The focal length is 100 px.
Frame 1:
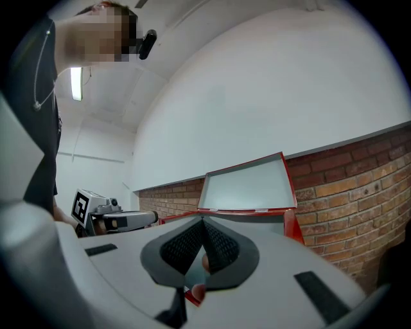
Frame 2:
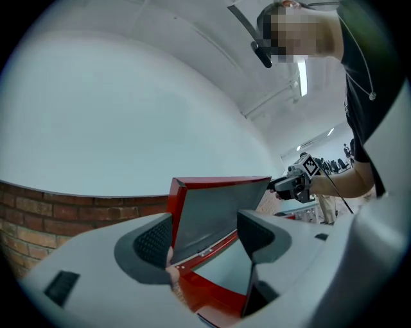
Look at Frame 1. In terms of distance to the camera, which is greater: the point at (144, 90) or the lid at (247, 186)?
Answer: I think the point at (144, 90).
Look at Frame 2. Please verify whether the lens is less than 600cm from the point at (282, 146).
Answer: yes
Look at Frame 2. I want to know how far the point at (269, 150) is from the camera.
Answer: Looks like 269.6cm.
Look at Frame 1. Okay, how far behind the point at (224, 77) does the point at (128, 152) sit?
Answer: Roughly 155.2cm.
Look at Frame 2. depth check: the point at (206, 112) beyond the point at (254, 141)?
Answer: no
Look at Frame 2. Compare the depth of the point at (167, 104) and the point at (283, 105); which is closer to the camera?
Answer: That's the point at (167, 104).
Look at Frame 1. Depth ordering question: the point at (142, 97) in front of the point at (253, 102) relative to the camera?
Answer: no
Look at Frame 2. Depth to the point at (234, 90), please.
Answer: Around 165.0cm.
